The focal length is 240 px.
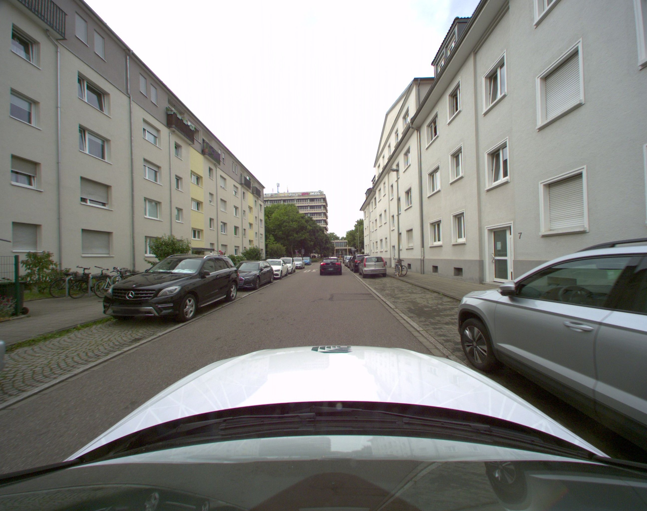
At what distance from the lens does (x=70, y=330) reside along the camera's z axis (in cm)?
545

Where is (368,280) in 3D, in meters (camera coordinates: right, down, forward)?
(2.46, 1.58, 14.63)

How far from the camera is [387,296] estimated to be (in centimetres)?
888

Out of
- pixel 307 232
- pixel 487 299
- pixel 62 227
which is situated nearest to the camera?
pixel 487 299

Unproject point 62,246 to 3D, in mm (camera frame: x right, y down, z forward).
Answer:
(-12878, -374, 11732)

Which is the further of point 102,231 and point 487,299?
point 102,231

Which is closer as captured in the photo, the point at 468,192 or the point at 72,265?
the point at 468,192

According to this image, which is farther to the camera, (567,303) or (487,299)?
(487,299)

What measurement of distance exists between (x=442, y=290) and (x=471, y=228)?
3415mm

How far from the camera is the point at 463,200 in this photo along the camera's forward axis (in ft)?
37.2

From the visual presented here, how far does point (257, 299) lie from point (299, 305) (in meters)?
2.58

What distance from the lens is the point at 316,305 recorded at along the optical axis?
762 centimetres

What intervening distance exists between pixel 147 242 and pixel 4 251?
7.95 meters

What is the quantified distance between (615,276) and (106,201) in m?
20.1

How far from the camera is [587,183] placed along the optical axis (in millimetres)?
5832

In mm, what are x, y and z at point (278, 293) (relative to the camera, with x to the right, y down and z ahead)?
(-2185, 1716, 10743)

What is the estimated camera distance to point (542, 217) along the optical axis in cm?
716

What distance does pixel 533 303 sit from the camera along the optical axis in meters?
2.34

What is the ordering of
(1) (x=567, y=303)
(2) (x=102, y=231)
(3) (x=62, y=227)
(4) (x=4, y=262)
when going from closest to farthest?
(1) (x=567, y=303) → (4) (x=4, y=262) → (3) (x=62, y=227) → (2) (x=102, y=231)

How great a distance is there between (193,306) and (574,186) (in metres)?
10.7

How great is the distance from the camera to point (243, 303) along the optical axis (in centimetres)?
874

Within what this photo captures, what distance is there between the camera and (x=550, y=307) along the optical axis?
214 centimetres

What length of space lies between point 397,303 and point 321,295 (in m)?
3.09
